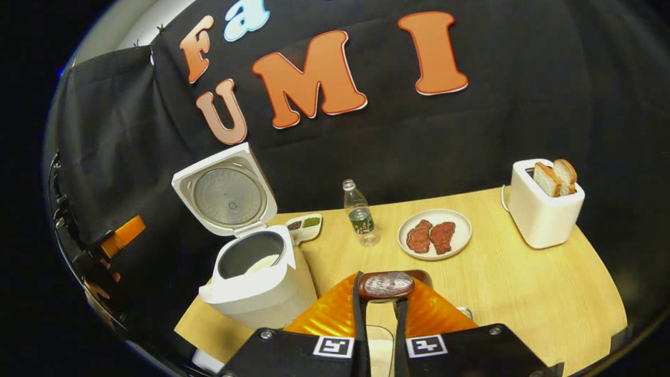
Tell me whether point (454, 171) is closer to the camera than point (400, 291). Answer yes or no. No
Give the 3D distance separating point (400, 291) and point (412, 82). (in cm) A rough figure will do. 69 centimetres
Need the farther of point (465, 139) and point (379, 15) from the camera. Point (465, 139)
Say how far point (379, 15) is from point (454, 171). (in cm) A rough figure will do. 66 centimetres
Please verify whether the lens is less than 20 centimetres from point (467, 24). Answer yes or no. No
